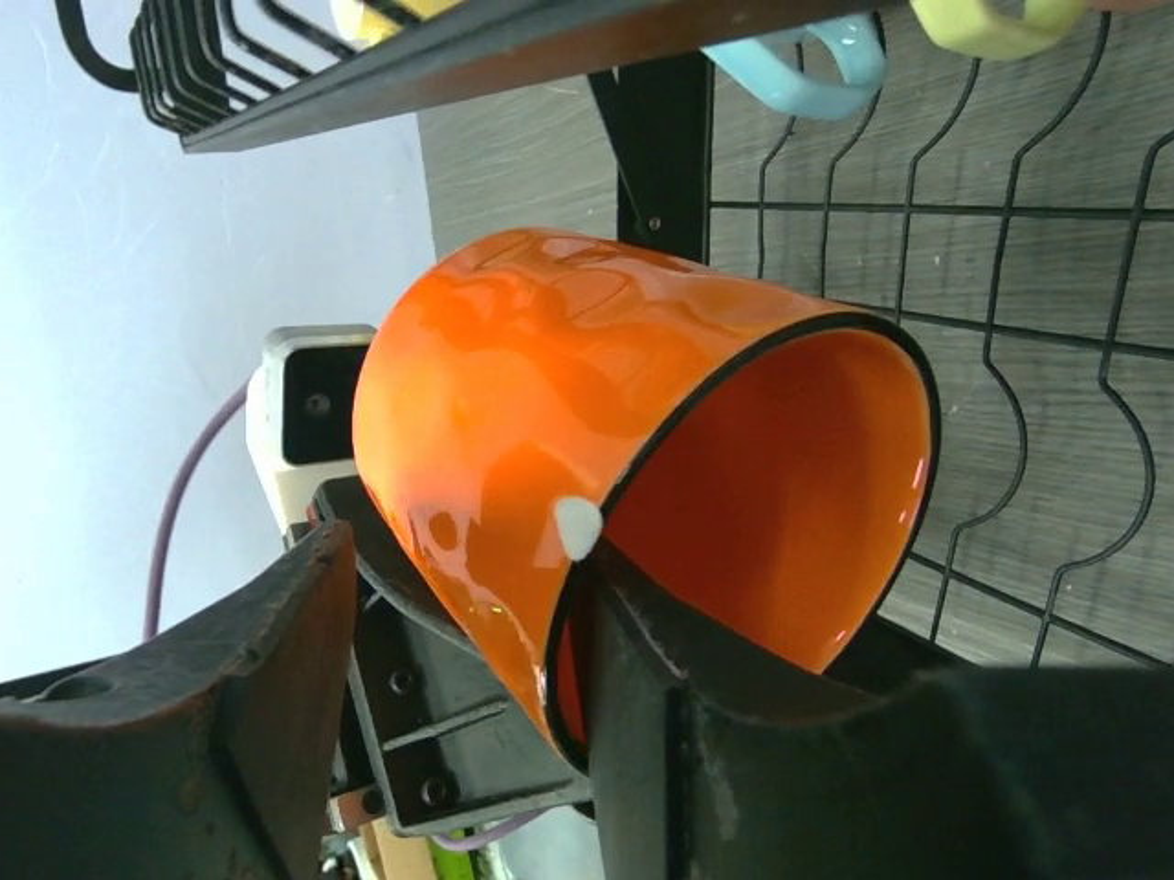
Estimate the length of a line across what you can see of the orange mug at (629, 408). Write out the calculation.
Actual size ≈ 10.9 cm
Opposite edges: (497, 235), (826, 667)
Apparent size = sqrt((826 - 497)^2 + (667 - 235)^2) = 543 px
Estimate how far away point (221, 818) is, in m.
0.07
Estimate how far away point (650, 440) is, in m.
0.11
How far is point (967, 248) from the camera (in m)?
0.27
